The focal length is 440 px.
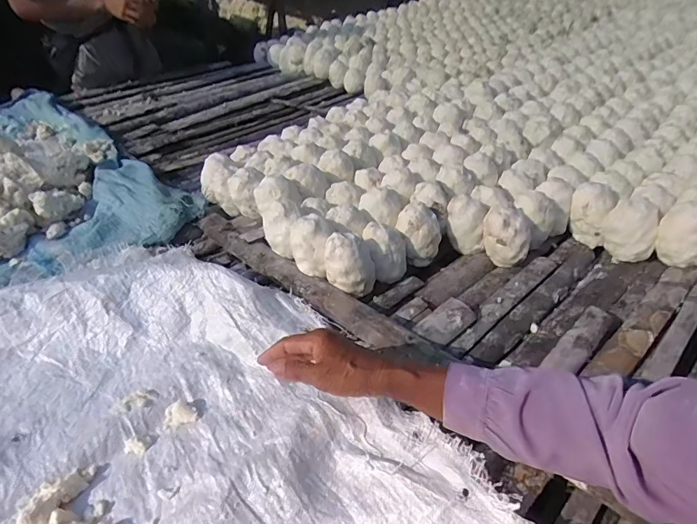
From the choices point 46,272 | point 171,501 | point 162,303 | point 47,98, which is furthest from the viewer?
point 47,98

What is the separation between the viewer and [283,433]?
0.540 meters

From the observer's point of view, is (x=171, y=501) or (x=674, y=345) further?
(x=674, y=345)

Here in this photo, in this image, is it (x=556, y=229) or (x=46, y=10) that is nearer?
(x=556, y=229)

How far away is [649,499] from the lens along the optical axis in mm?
330

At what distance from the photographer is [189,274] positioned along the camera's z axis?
0.709 m

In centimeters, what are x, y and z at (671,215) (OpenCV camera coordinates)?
(52.2, -7.5, 71.5)

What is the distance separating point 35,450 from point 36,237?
49.8 centimetres

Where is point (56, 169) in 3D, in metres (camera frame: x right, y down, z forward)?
(-0.652, -0.207, 0.987)

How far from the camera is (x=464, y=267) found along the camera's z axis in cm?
80.3

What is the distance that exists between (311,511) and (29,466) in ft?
1.168

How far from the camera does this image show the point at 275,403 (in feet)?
1.968

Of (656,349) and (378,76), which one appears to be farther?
(378,76)

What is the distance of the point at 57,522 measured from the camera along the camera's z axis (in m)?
0.486

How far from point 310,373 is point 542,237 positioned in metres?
0.546

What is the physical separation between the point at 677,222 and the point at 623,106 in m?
0.511

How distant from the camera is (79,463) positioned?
553mm

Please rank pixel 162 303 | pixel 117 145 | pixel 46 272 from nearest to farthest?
pixel 162 303, pixel 46 272, pixel 117 145

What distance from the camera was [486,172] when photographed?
867mm

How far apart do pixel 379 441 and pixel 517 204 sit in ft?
1.590

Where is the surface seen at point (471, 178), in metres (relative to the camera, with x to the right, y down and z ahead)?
(0.238, -0.162, 0.857)

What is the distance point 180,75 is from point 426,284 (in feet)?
4.368

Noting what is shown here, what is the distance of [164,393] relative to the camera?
61.6cm
